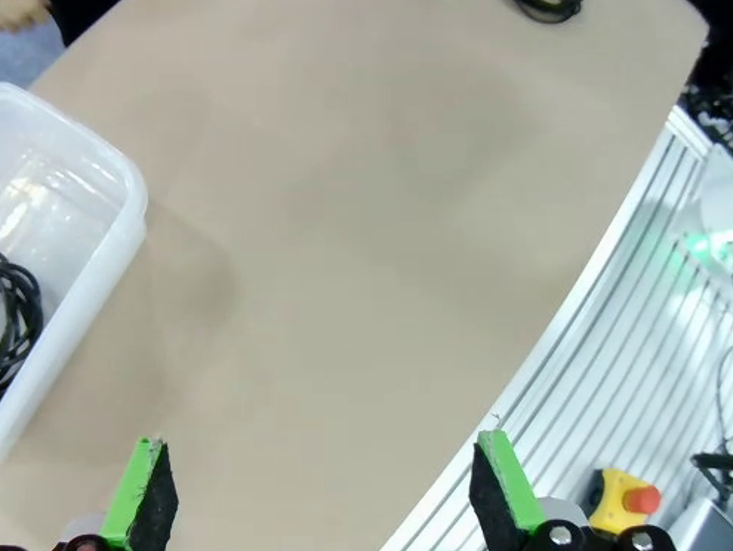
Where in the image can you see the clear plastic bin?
(94, 277)

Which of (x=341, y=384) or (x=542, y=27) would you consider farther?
(x=542, y=27)

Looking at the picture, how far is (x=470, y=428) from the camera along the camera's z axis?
0.50m

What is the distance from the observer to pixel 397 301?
51.1cm

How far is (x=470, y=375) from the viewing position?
510 mm

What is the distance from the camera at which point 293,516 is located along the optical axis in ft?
1.50

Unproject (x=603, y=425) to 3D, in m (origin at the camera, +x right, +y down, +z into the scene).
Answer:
(0.334, 0.204, 0.682)

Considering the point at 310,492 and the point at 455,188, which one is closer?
the point at 310,492

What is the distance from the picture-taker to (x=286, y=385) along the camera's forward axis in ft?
1.57

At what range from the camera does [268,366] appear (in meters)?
0.48

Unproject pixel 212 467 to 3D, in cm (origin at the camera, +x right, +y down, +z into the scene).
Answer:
(-13.8, 17.4, 45.1)

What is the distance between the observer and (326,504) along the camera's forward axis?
463mm

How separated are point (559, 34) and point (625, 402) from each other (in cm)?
50.6

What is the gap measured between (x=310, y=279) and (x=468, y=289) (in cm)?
15.6

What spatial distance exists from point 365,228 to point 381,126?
113 millimetres

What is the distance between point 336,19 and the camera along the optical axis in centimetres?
56.3

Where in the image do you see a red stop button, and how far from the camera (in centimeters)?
(630,501), 58.9 centimeters

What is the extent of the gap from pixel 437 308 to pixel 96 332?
1.069ft

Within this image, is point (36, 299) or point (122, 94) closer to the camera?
point (36, 299)
